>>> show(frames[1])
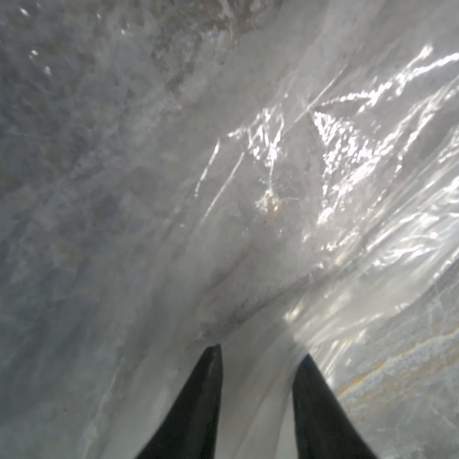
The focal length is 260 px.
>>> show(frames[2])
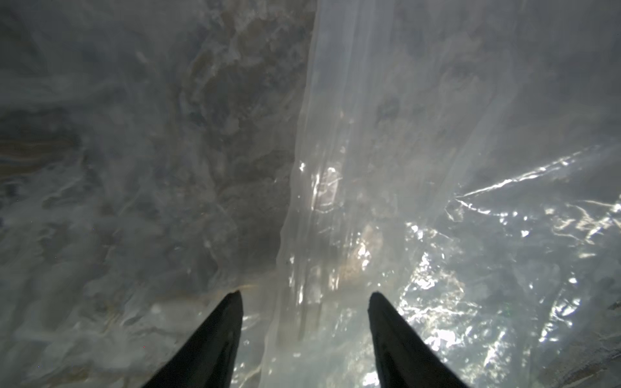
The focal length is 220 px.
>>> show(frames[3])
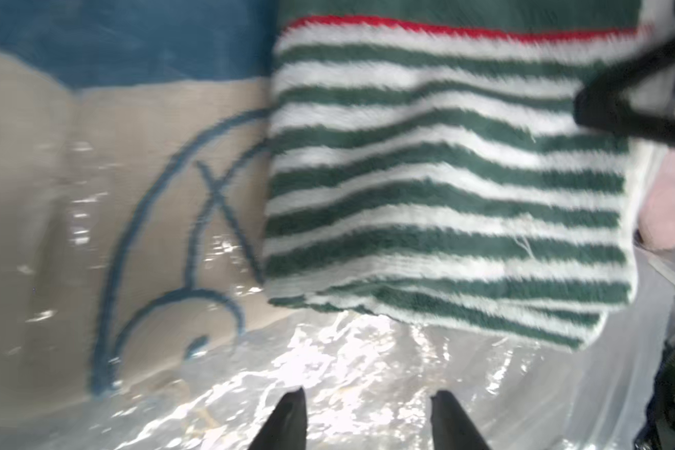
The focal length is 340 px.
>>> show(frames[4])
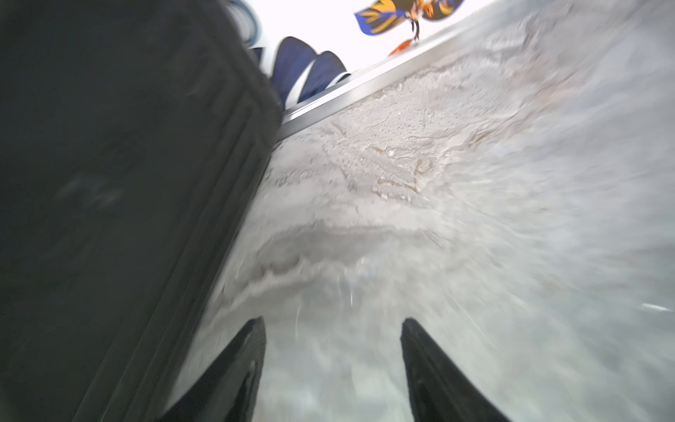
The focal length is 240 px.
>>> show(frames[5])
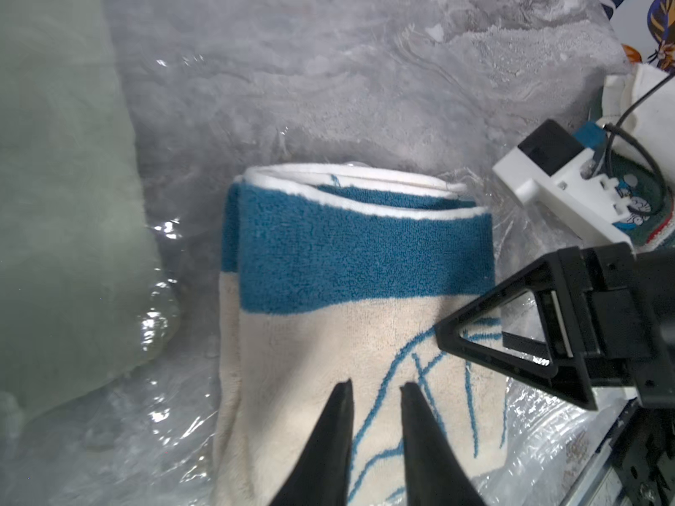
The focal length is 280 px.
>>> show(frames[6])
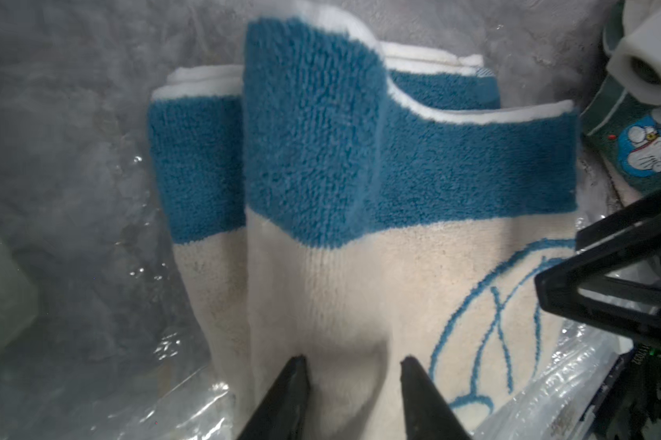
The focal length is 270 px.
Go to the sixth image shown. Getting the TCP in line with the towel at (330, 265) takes 0.009 m to the left and 0.038 m up.
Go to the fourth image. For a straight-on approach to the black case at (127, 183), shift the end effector 0.113 m to the left and 0.039 m up.
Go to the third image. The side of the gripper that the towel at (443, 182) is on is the right.
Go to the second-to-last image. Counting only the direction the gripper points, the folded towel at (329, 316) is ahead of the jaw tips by 0.062 m.
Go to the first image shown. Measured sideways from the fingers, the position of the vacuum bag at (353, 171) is 0.034 m to the right.
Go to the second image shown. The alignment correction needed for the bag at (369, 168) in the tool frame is 0.032 m to the right and 0.045 m up.
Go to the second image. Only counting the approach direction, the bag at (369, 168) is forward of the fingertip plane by 0.041 m.
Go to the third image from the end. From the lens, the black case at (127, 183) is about 0.129 m away.
